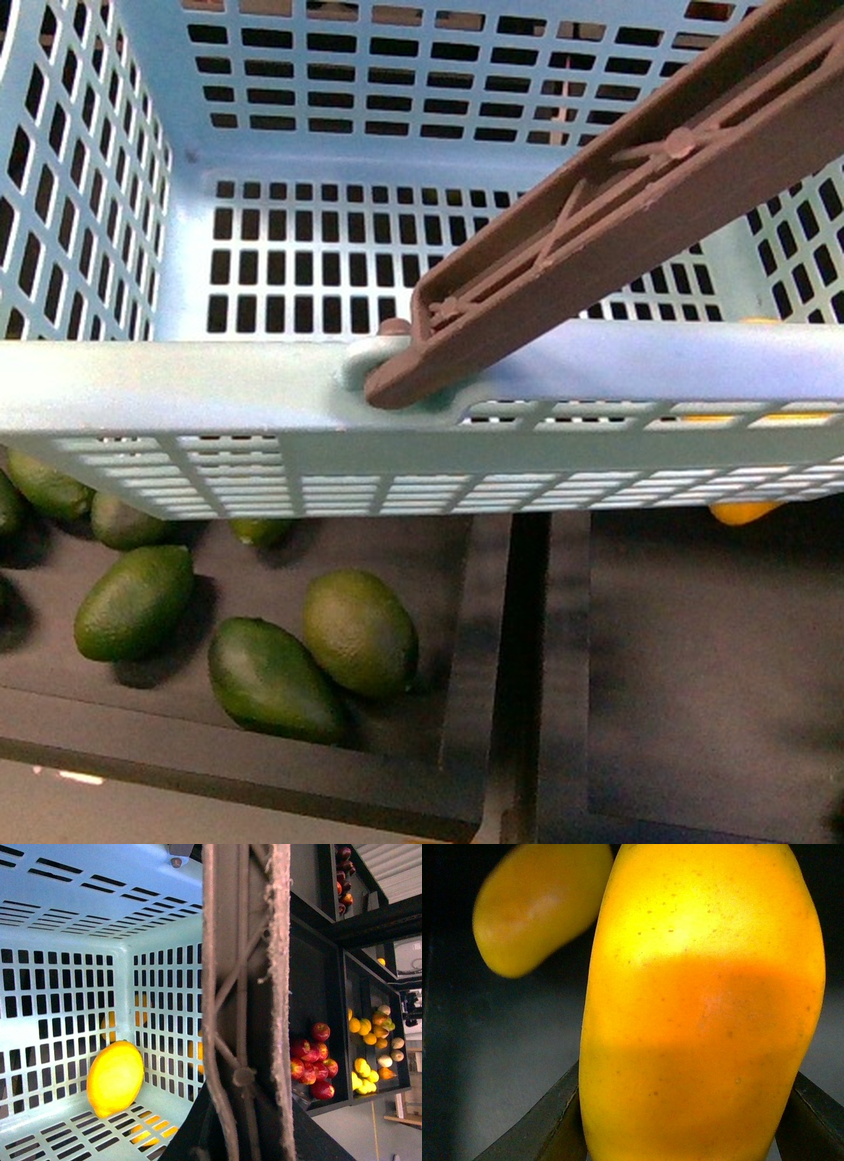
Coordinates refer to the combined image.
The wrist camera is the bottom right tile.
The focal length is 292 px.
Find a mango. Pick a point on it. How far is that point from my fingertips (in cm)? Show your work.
Where the fingertips would meet: pixel (679, 1061), depth ≈ 10.0 cm
Mango: pixel (700, 1008), depth ≈ 6.0 cm
Forward = object depth - fingertip depth = 6.0 - 10.0 = -4.0 cm
Right of the fingertips ≈ 0.1 cm
Down from the fingertips ≈ -2.0 cm
Straight-line distance = √(forward² + right² + down²) = √((-4.0)² + 0.1² + (-2.0)²) = 4.5 cm
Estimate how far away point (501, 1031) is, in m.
0.203
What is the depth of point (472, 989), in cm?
21.1
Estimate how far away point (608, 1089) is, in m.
0.065
